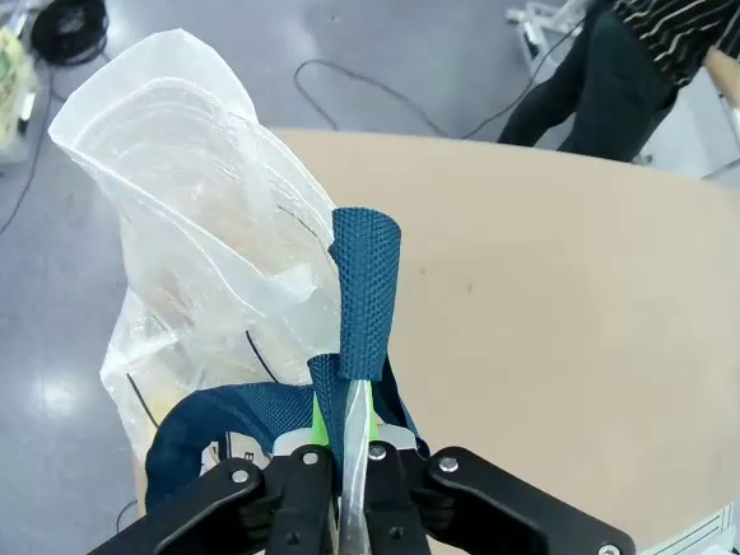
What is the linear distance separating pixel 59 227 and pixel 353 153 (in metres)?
1.30

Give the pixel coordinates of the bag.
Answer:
(200, 251)

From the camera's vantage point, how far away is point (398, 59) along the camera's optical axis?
5.576 feet

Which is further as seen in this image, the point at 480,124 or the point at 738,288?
the point at 480,124

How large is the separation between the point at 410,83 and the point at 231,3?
828 mm

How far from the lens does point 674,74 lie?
72.2 centimetres

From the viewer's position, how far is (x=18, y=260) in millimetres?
1259

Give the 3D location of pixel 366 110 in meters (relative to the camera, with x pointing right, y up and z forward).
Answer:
(-0.015, 0.613, 1.609)

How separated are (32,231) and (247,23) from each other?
112.8cm

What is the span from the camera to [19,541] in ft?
3.41

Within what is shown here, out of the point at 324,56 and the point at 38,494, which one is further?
the point at 324,56

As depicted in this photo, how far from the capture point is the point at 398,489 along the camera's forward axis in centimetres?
9.2

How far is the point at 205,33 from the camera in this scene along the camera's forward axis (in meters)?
1.56

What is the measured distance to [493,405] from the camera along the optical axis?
1.614 ft

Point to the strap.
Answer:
(367, 288)

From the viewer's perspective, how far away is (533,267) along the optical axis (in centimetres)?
54.5

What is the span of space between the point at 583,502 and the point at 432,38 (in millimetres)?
1828

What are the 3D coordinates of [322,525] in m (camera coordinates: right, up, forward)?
(-0.010, -0.049, 0.082)

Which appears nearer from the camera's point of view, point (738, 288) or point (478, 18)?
point (738, 288)
